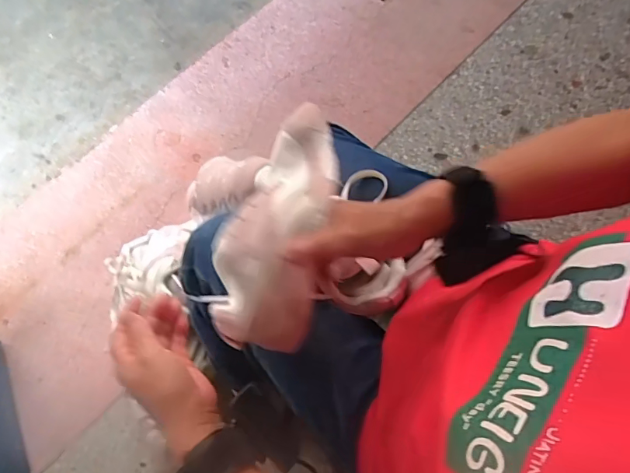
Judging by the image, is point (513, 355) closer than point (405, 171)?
Yes

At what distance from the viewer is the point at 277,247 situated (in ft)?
1.198

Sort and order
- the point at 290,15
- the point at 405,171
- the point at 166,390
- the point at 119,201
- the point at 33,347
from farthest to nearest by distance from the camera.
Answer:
the point at 290,15, the point at 119,201, the point at 33,347, the point at 405,171, the point at 166,390

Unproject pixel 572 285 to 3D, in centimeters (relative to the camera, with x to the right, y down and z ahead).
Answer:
(15.8, 3.0, 29.6)

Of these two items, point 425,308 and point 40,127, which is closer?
point 425,308

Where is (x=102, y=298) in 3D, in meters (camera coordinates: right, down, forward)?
(-0.465, 0.135, 0.964)

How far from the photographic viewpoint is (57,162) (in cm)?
111.4

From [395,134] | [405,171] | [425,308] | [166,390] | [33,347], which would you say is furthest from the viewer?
[395,134]

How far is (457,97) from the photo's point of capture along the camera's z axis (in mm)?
1264

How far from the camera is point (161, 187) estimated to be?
1074mm

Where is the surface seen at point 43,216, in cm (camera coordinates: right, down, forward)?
(-64.5, -4.7, 103.1)

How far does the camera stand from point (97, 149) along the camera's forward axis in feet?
3.658

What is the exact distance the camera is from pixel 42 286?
966 millimetres

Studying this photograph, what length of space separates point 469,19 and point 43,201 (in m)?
1.298

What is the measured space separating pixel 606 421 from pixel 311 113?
1.035ft

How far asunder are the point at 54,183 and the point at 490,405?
1.111 m

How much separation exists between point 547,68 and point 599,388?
137.8 centimetres

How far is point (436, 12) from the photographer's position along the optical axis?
4.684ft

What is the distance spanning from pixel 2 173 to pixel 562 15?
1695 mm

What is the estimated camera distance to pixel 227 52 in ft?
4.090

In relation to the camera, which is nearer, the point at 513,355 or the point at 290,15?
the point at 513,355

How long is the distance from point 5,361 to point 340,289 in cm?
80.9

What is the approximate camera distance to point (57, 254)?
3.268 ft
